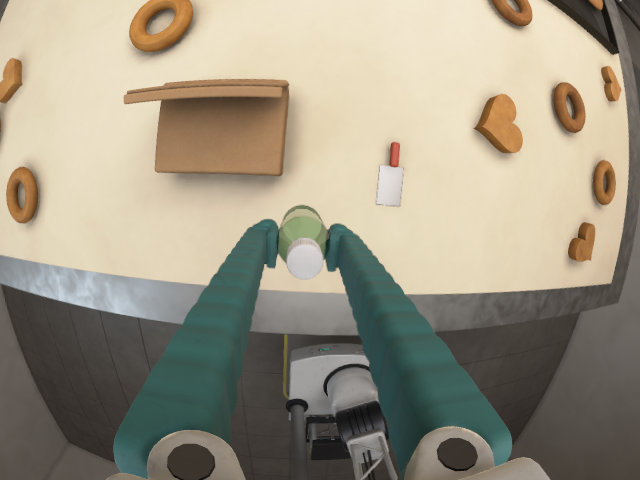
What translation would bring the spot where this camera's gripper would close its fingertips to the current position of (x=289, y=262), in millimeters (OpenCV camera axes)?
(-3, 12, -98)

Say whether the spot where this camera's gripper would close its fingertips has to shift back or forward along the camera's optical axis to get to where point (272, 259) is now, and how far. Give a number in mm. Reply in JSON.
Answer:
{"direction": "back", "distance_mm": 33}

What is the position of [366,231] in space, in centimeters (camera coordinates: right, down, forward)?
(9.3, -1.7, 54.9)

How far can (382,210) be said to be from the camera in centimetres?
54.3

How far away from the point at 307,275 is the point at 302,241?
1.02 inches

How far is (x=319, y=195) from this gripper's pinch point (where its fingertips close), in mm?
242

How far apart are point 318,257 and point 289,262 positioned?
0.071 ft

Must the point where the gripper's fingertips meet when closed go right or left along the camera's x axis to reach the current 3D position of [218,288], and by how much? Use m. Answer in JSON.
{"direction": "left", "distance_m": 0.030}

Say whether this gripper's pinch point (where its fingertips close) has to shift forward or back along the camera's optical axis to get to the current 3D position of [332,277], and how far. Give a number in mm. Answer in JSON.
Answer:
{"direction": "forward", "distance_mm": 261}

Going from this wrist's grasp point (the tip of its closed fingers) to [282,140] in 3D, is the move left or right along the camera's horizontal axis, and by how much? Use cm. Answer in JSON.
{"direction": "left", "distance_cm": 4.0}

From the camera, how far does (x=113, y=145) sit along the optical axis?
461 mm

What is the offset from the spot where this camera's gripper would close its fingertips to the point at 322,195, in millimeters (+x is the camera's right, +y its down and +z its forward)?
(24, -89, 224)

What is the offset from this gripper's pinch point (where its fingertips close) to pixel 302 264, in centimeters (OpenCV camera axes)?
(0.6, 1.4, -9.7)

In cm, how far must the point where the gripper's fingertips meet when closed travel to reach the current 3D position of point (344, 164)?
27.0

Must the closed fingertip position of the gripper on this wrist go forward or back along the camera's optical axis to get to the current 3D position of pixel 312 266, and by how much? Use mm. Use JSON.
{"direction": "back", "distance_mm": 96}

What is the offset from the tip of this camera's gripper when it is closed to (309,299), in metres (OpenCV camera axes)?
(-0.003, 0.121, 0.276)

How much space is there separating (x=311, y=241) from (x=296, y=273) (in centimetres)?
2.8

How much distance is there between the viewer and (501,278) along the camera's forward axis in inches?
23.94

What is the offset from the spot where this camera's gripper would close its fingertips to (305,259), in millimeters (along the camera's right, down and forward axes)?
(9, 10, -98)

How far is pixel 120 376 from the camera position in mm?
1513
